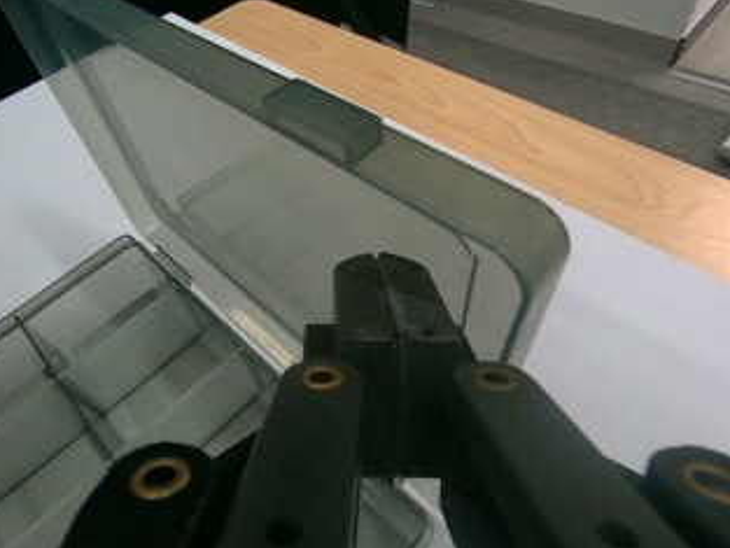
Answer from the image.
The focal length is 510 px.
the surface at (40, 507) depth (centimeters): 21.1
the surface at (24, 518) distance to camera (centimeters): 20.8
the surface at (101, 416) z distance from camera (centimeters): 23.2
